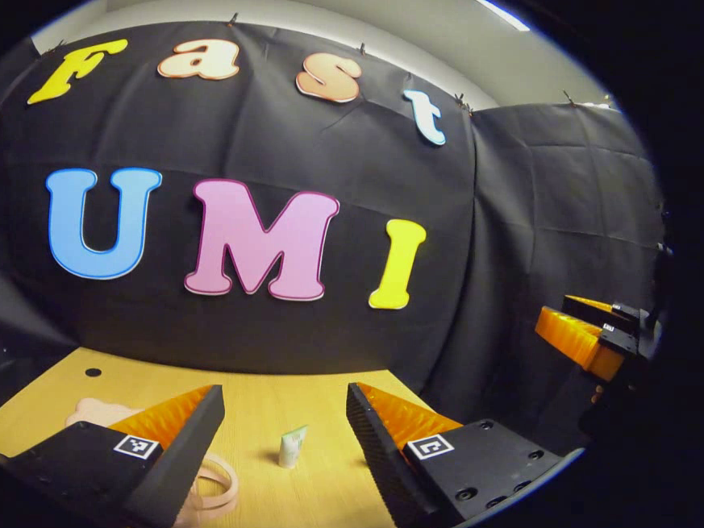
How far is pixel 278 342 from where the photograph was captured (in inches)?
26.58

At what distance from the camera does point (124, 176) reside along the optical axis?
410mm

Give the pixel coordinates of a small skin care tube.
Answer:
[291,446]

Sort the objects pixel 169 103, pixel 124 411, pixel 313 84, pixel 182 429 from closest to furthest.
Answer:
pixel 182 429
pixel 124 411
pixel 169 103
pixel 313 84

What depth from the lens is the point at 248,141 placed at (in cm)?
56.9

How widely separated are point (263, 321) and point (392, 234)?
0.480 meters

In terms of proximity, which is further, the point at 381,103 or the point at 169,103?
the point at 381,103

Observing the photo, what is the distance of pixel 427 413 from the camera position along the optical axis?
0.329ft

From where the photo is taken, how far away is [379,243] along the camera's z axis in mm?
778

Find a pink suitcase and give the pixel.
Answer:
[97,412]

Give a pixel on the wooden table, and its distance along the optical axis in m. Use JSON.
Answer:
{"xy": [255, 392], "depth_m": 0.583}

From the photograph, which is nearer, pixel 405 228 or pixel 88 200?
pixel 88 200

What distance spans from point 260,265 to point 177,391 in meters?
0.444

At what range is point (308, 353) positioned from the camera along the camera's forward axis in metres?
0.717

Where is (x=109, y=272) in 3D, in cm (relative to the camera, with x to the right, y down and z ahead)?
(-58.1, 2.4, 42.1)

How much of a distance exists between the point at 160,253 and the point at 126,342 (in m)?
0.327

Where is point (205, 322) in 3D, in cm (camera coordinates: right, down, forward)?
(-37.5, 17.6, 57.7)

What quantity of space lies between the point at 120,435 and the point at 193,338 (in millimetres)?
645

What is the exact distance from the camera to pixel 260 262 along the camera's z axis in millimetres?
618

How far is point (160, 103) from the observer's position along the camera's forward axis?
425mm
